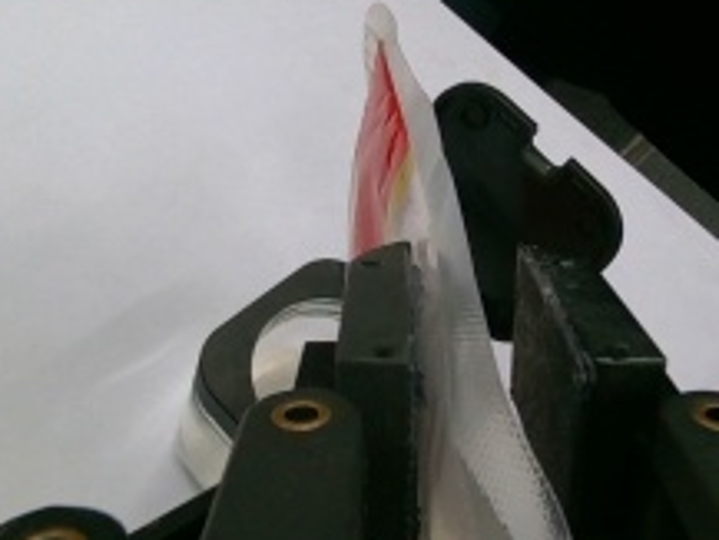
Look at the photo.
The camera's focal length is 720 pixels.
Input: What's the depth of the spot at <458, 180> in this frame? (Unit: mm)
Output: 225 mm.
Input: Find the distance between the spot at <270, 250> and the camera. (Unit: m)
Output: Close to 0.35 m.
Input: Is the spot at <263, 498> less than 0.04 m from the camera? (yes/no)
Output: no
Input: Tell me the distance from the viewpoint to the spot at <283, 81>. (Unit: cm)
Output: About 41 cm from the camera.
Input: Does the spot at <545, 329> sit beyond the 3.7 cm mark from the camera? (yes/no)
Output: yes
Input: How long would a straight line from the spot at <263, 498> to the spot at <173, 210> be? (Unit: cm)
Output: Close to 30 cm.
